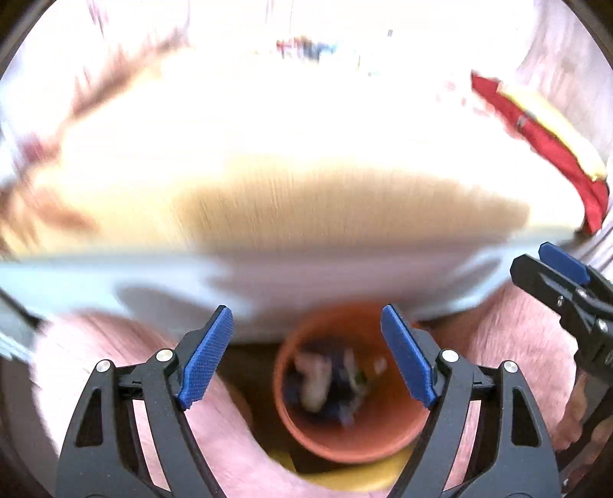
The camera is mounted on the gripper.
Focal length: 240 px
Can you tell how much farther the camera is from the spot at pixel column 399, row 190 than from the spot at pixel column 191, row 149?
22 mm
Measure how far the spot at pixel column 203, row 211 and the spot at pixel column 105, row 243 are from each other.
68 mm
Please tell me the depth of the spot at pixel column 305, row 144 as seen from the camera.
110 mm
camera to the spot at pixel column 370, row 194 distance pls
119 mm
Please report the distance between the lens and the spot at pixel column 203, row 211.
105 mm
